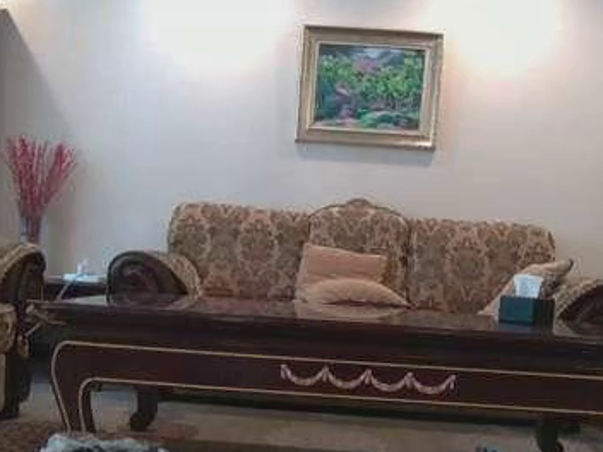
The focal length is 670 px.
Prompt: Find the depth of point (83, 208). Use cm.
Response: Around 395.5 cm.

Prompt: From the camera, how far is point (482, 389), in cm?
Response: The depth is 173.2 cm.

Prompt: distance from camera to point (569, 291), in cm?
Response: Approximately 298.1 cm.

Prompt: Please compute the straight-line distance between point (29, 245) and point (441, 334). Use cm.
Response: Around 158.3 cm.

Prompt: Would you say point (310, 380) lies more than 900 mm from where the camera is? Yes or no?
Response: Yes.

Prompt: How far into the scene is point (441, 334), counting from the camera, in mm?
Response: Depth: 1712 mm.

